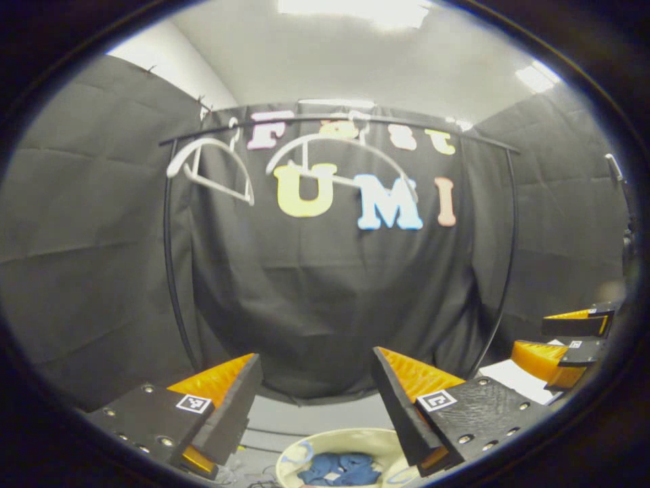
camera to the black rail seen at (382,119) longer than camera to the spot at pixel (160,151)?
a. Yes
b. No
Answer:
b
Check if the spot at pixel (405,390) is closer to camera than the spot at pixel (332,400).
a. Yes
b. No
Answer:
a
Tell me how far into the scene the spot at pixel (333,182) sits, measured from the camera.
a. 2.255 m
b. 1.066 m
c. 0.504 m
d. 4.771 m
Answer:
b
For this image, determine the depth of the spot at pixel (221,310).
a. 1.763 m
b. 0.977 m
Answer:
b
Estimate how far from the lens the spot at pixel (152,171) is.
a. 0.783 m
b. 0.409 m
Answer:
a
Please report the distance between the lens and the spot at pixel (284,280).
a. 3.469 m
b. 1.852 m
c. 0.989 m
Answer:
c
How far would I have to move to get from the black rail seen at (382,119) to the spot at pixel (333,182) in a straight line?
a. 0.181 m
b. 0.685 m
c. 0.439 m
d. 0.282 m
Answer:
b
